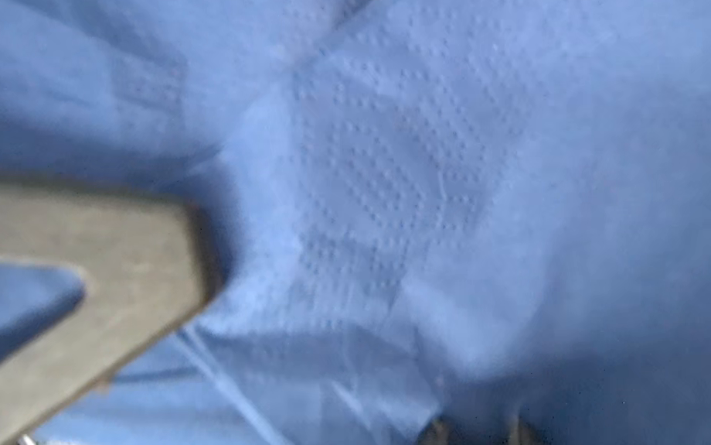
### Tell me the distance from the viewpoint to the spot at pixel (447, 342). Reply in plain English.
I'd say 95 millimetres.

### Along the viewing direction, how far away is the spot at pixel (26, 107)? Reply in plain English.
About 87 millimetres from the camera.

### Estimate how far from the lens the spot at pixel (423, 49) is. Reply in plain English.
Looks like 82 millimetres.

